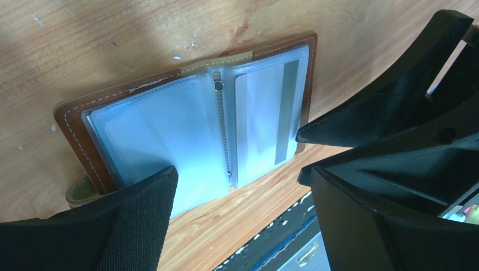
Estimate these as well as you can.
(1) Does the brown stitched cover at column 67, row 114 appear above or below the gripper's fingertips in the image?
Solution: Above
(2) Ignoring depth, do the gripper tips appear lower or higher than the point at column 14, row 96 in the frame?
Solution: Lower
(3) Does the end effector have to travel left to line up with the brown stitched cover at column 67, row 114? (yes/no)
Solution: Yes
